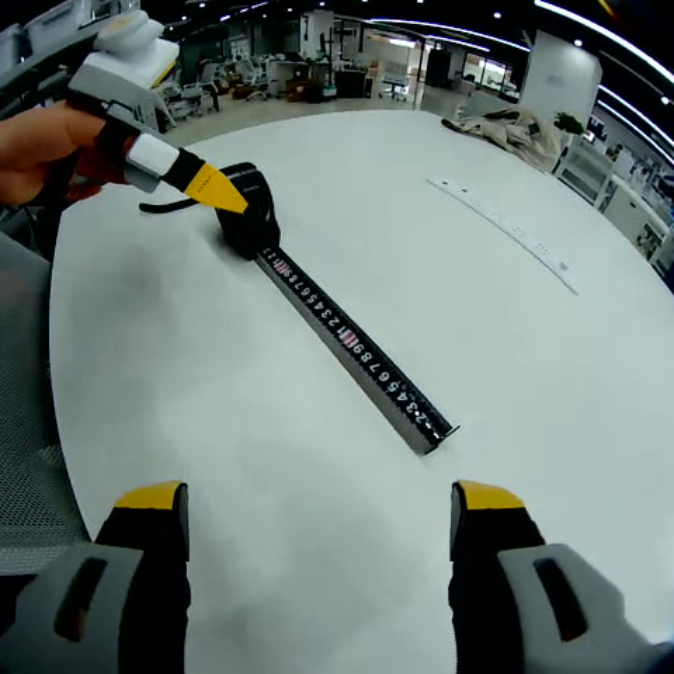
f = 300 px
Query: Could you tell me the width of the tape measure at pixel (405, 406)? Report lengths in cm.
Result: 2.8
